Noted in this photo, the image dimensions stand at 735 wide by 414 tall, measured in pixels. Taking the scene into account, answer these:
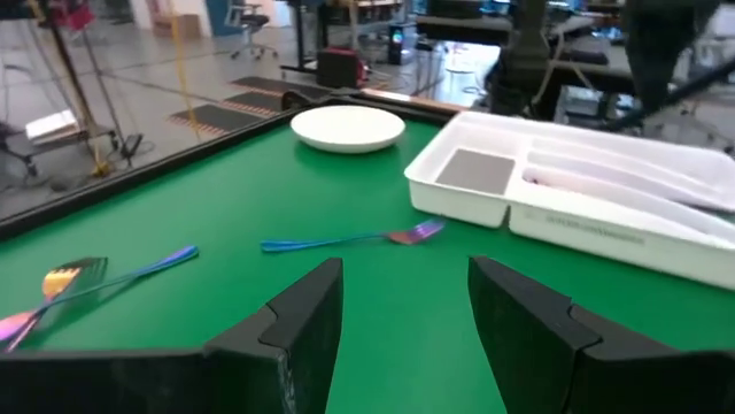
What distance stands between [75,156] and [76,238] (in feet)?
10.80

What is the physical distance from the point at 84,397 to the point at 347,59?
5.03 meters

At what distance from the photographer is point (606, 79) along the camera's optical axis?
1.03 meters

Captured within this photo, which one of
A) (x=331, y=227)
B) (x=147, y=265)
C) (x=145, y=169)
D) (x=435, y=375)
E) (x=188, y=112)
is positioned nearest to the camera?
(x=435, y=375)

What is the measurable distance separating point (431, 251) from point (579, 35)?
3.934 ft

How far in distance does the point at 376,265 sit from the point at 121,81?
5.48m

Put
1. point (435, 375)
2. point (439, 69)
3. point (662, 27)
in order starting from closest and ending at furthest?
point (435, 375)
point (662, 27)
point (439, 69)

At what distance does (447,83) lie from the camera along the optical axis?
15.738 ft

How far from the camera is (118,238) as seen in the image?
0.41 metres

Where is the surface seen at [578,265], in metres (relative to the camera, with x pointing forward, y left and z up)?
(0.392, -0.220, -0.056)

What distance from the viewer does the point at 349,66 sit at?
470.1 centimetres

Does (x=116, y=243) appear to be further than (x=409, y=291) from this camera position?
Yes

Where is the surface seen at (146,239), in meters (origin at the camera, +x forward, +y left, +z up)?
(0.407, 0.247, -0.031)

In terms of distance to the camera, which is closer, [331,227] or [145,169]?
[331,227]

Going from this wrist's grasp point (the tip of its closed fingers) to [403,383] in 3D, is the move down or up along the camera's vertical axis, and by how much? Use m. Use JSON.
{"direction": "down", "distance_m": 0.106}

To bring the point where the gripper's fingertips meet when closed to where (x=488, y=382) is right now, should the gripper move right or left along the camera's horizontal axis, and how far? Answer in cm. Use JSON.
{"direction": "right", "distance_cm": 7.7}

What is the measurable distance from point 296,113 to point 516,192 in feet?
1.63

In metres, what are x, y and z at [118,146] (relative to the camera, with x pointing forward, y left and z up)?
(3.035, 2.074, 0.536)

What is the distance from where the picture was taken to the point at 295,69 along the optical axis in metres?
5.31

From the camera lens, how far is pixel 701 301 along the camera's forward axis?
1.148ft

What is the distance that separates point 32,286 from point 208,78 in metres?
5.33

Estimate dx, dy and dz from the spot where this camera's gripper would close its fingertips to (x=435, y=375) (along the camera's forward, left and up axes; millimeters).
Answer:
(167, -38, -103)

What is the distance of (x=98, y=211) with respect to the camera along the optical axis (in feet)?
1.49

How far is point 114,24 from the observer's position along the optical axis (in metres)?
5.33

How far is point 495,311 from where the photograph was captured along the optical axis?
85mm

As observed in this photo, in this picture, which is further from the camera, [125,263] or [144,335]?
[125,263]

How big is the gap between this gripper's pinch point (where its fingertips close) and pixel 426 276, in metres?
0.27
